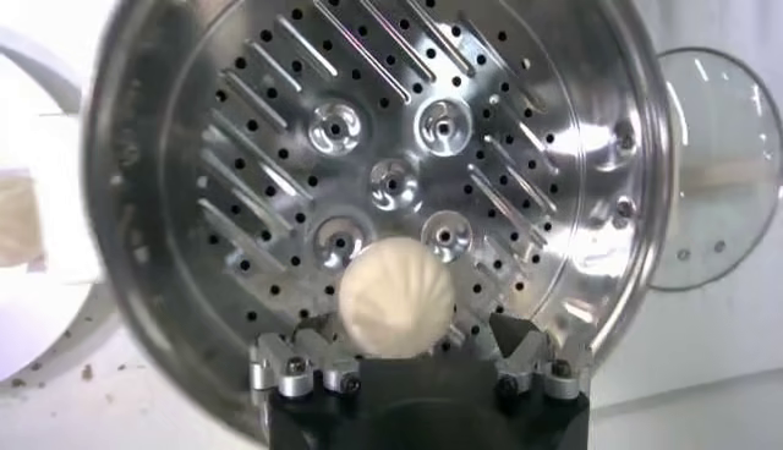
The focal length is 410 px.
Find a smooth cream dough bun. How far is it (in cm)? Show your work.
Location: (395, 294)
Endpoints: (354, 342), (437, 259)
Span in pixels = √((437 − 354)² + (342 − 259)²) = 117 px
Physical span ≈ 7.2 cm
Distance from the camera = focal length × physical span / span in pixels = 410 × 7.2 / 117 = 25.2 cm
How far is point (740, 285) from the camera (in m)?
0.536
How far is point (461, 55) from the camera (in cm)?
27.2
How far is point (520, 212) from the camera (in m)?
0.295
